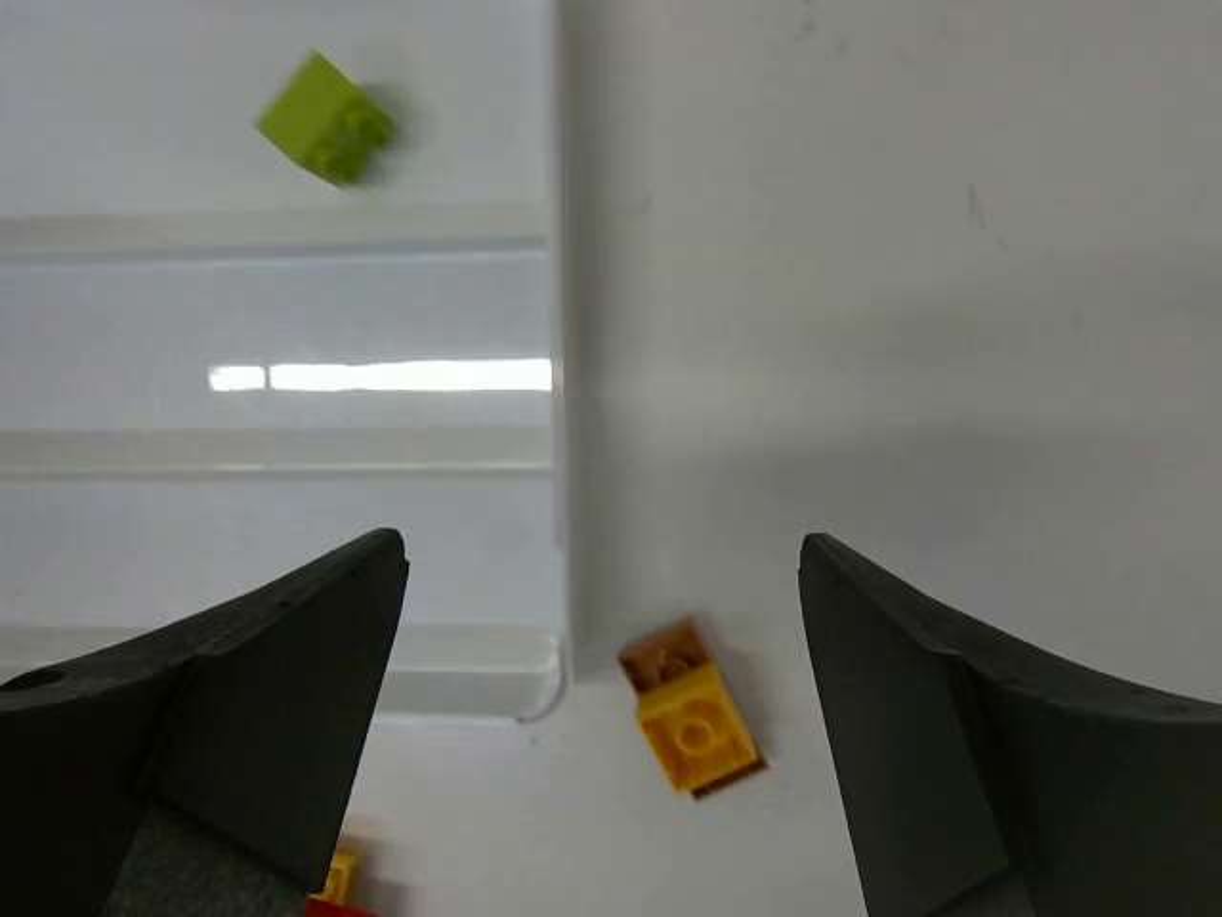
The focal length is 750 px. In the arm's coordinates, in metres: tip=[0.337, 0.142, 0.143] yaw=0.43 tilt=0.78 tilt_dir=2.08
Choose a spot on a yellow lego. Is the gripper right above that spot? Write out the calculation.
Yellow lego: at (690, 717)
Going straight down, the gripper lands at: (642, 472)
Offset right in the image: about 0.018 m
Offset up in the image: about -0.082 m
Image right, in the arm's axes = (cos(yaw), sin(yaw)) = (cos(0.43), sin(0.43)) = (0.909, 0.417)
Image up, in the arm's axes = (-sin(yaw), cos(yaw)) = (-0.417, 0.909)
Move = offset right * image right + offset up * image up = 0.018 * (0.909, 0.417) + (-0.082) * (-0.417, 0.909) = (0.051, -0.067) m
Target = tip + move = (0.337, 0.142) + (0.051, -0.067) = (0.388, 0.075) m
Length of the move = sqrt(0.051^2 + (-0.067)^2) = 0.084 m
Lined up (within 0.02 m)? 0.084 >= 0.02, so no
